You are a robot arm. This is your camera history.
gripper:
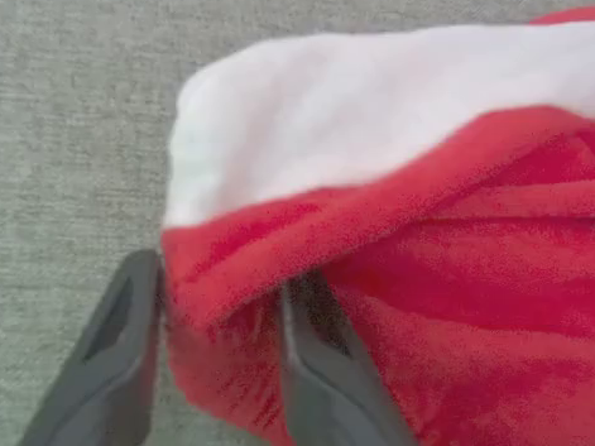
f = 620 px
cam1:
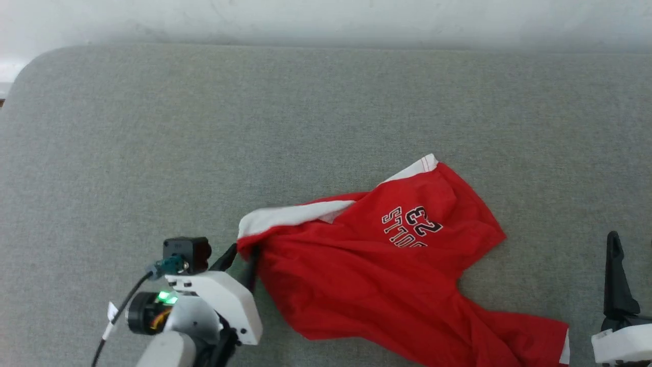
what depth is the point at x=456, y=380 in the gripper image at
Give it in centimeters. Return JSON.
{"estimate_cm": 10.8}

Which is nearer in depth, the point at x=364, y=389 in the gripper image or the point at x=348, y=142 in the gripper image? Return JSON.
{"estimate": "point at x=364, y=389 in the gripper image"}

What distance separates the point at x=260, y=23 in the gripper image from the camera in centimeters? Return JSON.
{"estimate_cm": 13.8}

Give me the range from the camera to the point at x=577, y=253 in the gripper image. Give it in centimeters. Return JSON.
{"estimate_cm": 11.5}

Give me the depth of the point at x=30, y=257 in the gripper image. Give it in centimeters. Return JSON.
{"estimate_cm": 10.7}

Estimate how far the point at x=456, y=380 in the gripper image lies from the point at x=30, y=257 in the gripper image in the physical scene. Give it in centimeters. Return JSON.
{"estimate_cm": 7.6}

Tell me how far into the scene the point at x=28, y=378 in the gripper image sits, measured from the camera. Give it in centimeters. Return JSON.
{"estimate_cm": 10.2}

